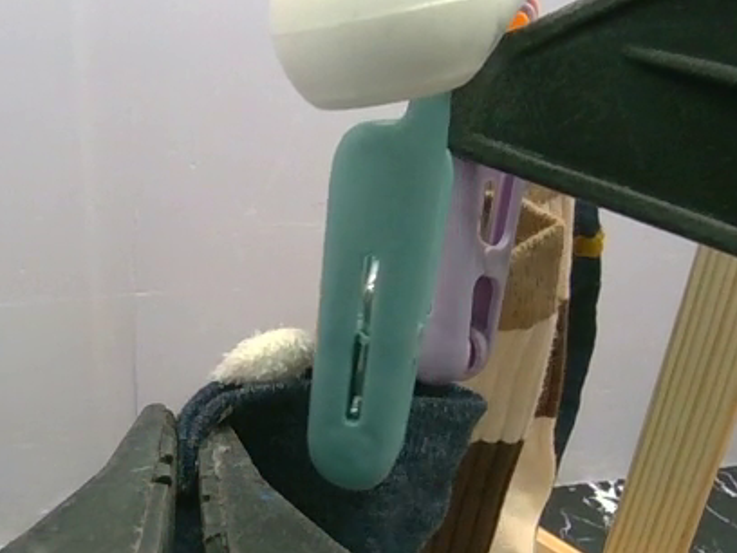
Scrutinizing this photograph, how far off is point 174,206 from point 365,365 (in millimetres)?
519

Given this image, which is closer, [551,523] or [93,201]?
[93,201]

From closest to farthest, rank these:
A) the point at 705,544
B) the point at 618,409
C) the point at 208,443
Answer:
the point at 208,443, the point at 705,544, the point at 618,409

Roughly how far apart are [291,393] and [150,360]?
21.58 inches

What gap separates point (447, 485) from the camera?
0.510 feet

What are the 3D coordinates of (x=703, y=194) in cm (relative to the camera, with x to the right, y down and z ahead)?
(5.1, -1.2, 13.6)

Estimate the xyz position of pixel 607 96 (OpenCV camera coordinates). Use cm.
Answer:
(3.7, -2.9, 13.9)

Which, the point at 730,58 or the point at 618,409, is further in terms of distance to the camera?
the point at 618,409

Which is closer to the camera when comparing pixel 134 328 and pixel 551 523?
pixel 134 328

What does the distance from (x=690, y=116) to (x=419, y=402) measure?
6.2 centimetres

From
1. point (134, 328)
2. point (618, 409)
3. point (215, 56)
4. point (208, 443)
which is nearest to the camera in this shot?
point (208, 443)

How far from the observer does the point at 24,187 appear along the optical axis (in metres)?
0.57

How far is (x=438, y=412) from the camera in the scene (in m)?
0.14

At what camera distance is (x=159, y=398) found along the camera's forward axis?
26.07 inches

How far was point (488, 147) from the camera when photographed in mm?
142

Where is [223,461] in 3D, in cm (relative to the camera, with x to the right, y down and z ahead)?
(-2.1, 2.7, 11.0)

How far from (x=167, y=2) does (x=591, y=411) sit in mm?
557

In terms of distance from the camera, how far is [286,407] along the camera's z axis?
13.1cm

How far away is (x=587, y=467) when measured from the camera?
851 mm

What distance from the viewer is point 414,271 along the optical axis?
0.12 meters

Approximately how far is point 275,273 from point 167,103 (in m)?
0.17

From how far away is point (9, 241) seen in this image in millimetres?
574

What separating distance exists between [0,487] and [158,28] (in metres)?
0.41
